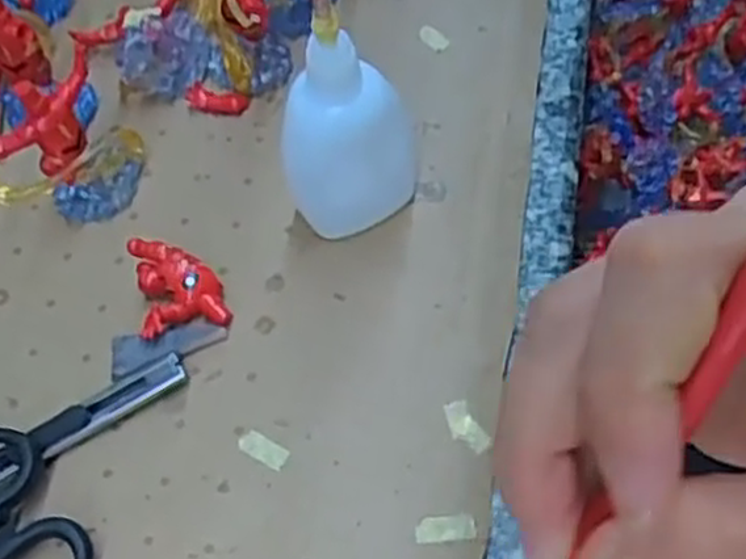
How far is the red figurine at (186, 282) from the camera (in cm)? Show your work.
Endpoints: (128, 240), (229, 325)
Real span: about 4.6 cm
Apparent span = sqrt((229 - 128)^2 + (325 - 240)^2) = 132 px
Focal length: about 940 px
Depth = focal length * real span / apparent span = 940 * 4.6 / 132 = 32.8 cm
